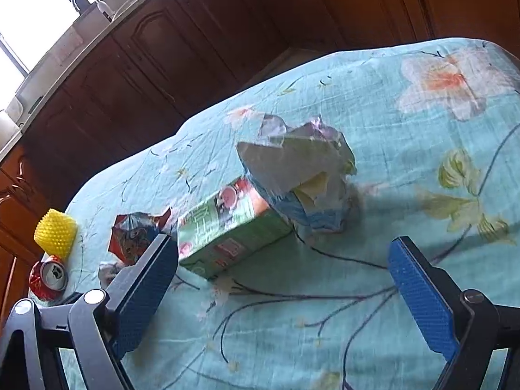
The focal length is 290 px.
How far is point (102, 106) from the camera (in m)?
1.22
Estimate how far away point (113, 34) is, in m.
1.10
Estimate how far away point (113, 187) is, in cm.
44.2
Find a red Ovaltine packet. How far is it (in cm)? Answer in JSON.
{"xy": [135, 230], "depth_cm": 23.8}
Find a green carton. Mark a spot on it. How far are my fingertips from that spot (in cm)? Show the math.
Where the fingertips would meet: pixel (283, 236), depth: about 12.9 cm
Green carton: pixel (229, 226), depth: about 18.5 cm
Ahead = object depth - fingertip depth = 18.5 - 12.9 = 5.6 cm
Right of the fingertips: about -3.5 cm
Down from the fingertips: about 0.9 cm
Total distance = sqrt(ahead^2 + right^2 + down^2) = sqrt(5.6^2 + (-3.5)^2 + 0.9^2) = 6.7 cm
